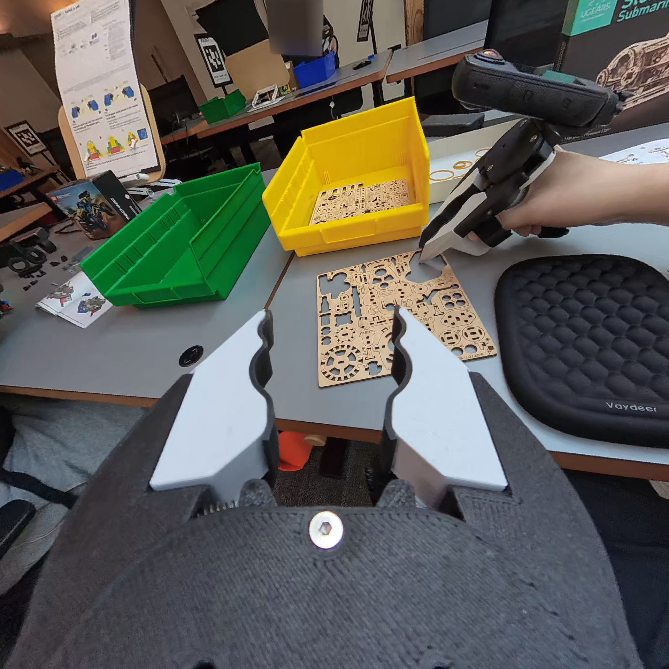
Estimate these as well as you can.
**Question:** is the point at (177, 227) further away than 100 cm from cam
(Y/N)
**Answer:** N

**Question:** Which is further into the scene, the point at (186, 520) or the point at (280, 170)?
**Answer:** point at (280, 170)

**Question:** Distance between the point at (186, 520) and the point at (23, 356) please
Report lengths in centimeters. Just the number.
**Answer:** 68.3

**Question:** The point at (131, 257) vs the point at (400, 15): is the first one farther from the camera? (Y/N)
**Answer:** N

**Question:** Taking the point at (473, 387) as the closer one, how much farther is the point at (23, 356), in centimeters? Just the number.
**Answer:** 41.2

